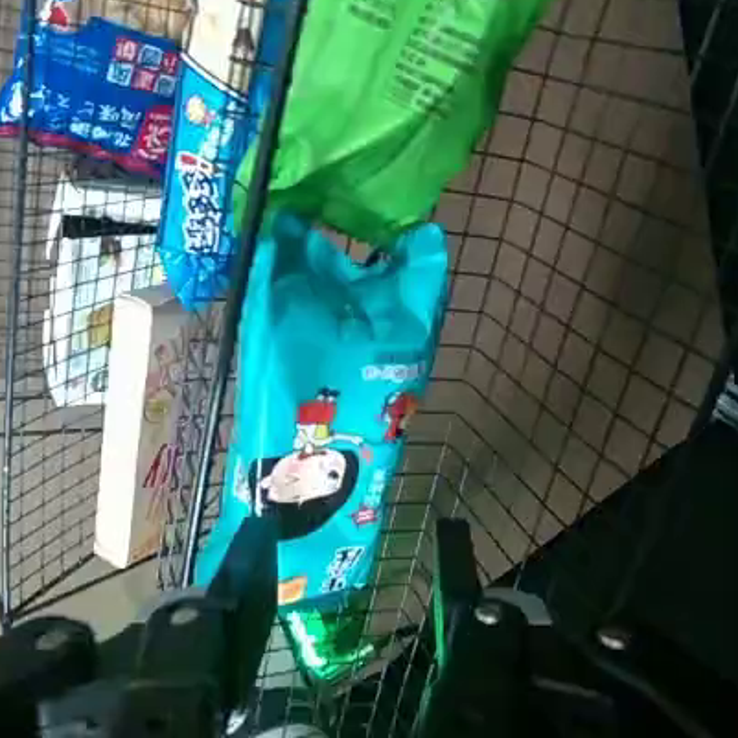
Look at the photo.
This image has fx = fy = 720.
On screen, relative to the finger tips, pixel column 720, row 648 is lower.
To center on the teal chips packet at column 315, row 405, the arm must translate left.
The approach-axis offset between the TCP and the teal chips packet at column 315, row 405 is 2.6 cm.
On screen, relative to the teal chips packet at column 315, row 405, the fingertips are lower.
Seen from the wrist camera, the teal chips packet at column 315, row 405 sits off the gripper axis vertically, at 2.5 cm up.
